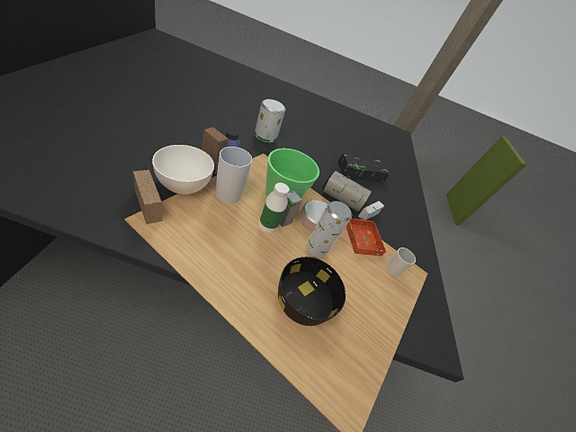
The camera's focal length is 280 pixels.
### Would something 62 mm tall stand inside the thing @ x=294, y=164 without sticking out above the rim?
yep

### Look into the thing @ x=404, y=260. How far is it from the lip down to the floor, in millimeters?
53 mm

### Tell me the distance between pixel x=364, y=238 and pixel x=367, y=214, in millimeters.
74 mm

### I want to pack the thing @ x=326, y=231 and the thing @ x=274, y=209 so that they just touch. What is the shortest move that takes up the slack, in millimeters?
74 mm

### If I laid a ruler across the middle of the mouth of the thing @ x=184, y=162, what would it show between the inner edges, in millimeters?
121 mm

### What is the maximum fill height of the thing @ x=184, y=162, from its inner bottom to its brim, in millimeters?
63 mm

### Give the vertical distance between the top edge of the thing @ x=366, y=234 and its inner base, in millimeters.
18 mm

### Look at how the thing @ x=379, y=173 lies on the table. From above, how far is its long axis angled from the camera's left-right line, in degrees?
9 deg

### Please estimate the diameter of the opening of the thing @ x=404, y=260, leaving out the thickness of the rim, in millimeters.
41 mm

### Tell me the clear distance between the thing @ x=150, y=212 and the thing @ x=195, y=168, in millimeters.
10 mm

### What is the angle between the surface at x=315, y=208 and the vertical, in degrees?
90 deg

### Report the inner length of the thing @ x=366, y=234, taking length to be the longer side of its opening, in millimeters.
92 mm

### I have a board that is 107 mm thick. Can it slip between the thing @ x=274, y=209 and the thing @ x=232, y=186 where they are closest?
nope

